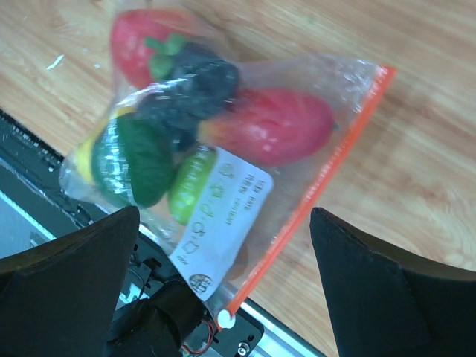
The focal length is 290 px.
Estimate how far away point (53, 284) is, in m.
0.08
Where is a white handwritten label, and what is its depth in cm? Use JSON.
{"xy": [236, 189], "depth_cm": 23.6}
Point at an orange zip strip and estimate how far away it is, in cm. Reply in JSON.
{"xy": [385, 74], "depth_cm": 20.7}
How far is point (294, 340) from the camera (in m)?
0.33
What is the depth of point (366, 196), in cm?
26.8
